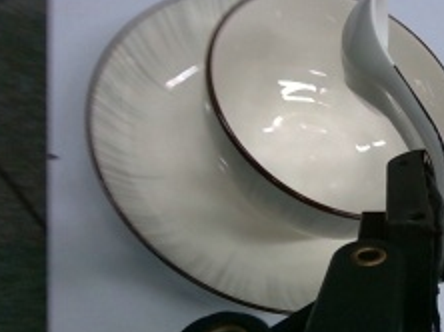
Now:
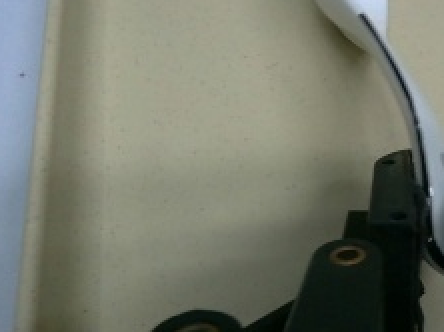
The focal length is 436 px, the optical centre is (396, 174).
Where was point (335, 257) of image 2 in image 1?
on the gripper
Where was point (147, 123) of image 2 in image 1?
out of view
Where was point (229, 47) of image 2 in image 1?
out of view
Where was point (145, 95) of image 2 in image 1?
out of view
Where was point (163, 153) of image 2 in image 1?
out of view
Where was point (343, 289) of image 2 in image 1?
on the gripper
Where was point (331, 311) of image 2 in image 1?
on the gripper
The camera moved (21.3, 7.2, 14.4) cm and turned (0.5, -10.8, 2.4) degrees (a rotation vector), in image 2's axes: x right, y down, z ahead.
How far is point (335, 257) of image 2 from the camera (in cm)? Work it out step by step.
In image 1: it moves with the camera, so can't triangulate
Depth: about 7.0 cm
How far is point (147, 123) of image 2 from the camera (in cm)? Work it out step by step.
In image 1: out of view, so can't triangulate
Depth: about 11.3 cm
